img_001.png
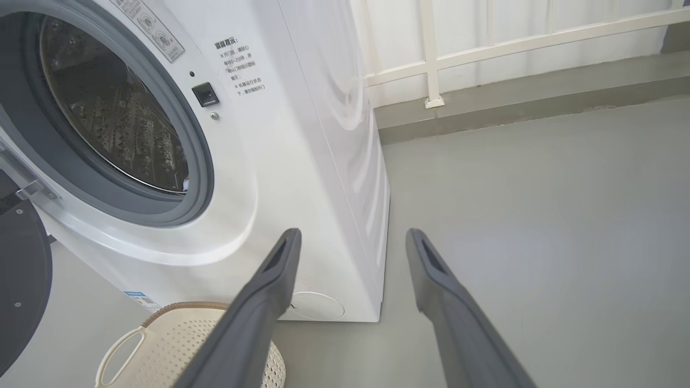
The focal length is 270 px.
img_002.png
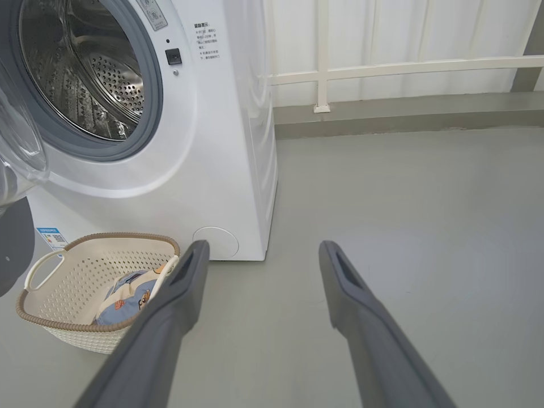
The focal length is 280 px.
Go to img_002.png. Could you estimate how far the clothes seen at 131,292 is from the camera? 50 centimetres
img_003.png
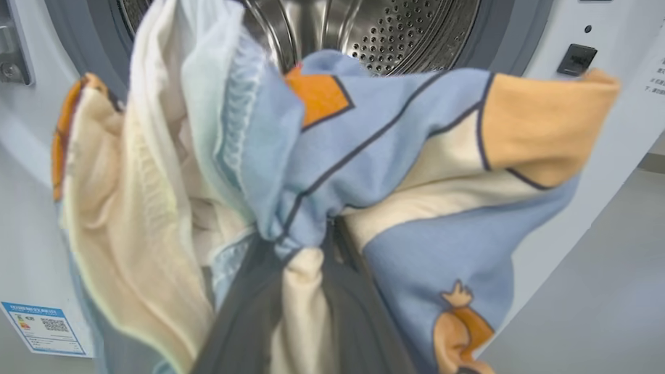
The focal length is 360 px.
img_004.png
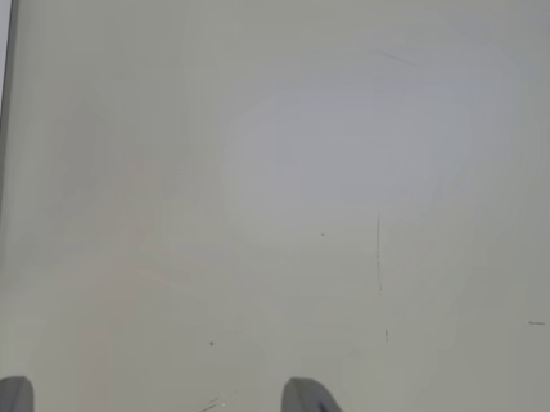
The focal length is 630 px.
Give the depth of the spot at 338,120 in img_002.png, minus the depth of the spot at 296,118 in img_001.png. 91 centimetres
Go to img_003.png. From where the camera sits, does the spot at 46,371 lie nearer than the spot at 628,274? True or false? true
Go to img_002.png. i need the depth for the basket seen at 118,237 60 centimetres
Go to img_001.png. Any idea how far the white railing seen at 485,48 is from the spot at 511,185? 51 centimetres
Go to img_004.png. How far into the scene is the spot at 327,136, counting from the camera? 42 centimetres
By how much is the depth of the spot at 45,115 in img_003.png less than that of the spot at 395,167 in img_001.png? 65 centimetres
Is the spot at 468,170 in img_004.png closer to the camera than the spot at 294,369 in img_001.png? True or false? true
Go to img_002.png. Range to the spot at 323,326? 52 centimetres
